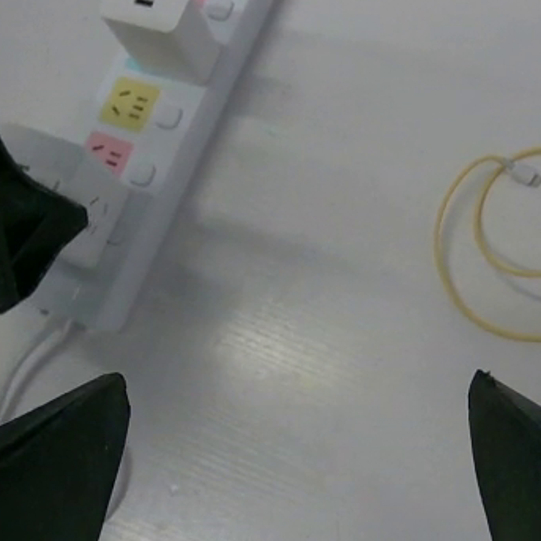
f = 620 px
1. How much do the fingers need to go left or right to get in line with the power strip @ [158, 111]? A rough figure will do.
Left 10 centimetres
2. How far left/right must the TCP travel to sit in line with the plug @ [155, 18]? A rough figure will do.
Left 9 centimetres
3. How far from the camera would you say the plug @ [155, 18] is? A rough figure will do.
36 centimetres
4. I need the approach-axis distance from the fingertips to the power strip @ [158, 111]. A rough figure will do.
28 centimetres
